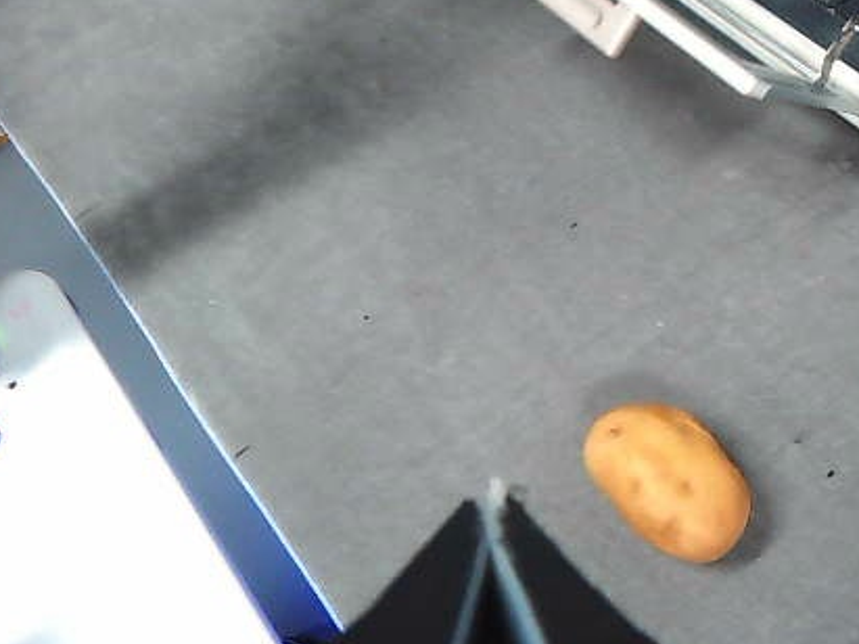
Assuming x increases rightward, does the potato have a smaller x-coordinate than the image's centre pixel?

no

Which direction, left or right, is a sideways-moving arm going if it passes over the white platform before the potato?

right

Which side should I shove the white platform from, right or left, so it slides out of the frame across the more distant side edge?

left

